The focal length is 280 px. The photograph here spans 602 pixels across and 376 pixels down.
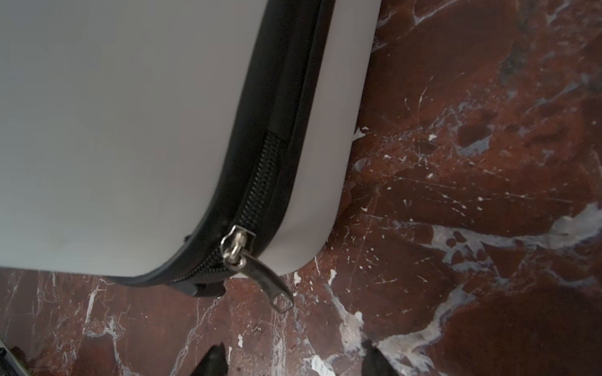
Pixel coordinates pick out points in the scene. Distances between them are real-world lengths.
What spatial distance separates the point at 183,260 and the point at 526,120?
194 millimetres

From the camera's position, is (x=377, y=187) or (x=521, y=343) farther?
(x=377, y=187)

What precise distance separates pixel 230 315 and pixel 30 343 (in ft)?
1.262

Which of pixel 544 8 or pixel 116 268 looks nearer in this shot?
pixel 116 268

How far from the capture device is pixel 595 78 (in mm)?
158

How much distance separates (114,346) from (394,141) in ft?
1.120

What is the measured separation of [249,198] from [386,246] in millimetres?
113

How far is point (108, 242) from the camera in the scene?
8.1 cm

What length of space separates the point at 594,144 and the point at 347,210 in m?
0.133

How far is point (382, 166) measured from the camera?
7.86 inches

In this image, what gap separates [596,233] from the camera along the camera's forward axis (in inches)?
5.49

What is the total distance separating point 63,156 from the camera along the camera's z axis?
0.064 m

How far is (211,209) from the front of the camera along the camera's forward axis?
100mm

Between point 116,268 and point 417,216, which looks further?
point 417,216

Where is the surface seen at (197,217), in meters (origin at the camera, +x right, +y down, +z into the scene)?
(-0.038, 0.010, 0.099)

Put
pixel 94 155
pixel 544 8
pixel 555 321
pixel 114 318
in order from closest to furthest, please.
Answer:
pixel 94 155 → pixel 555 321 → pixel 544 8 → pixel 114 318

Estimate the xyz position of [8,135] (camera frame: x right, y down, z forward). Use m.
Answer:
(-0.063, -0.011, 0.057)

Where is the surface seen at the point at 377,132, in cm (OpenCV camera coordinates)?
(5.6, -3.8, 20.9)

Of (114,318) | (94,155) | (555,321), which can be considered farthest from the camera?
(114,318)

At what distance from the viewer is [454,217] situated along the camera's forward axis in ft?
0.557

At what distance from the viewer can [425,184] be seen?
0.183m

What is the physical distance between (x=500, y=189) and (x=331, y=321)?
0.127m

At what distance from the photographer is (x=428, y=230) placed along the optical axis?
0.174m
